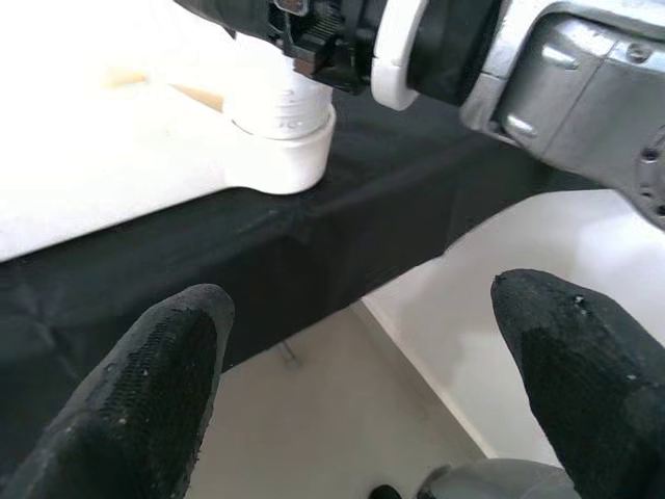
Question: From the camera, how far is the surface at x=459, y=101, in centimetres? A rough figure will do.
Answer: Roughly 14 centimetres.

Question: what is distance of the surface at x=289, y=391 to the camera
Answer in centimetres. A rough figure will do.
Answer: About 86 centimetres from the camera.

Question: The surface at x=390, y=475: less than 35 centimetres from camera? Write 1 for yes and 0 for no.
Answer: 0

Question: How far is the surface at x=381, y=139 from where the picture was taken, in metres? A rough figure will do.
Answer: Its depth is about 0.29 metres.

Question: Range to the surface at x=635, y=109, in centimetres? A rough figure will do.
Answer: I'd say 11 centimetres.

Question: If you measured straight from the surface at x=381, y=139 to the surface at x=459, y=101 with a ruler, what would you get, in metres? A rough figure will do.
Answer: It comes to 0.15 metres.

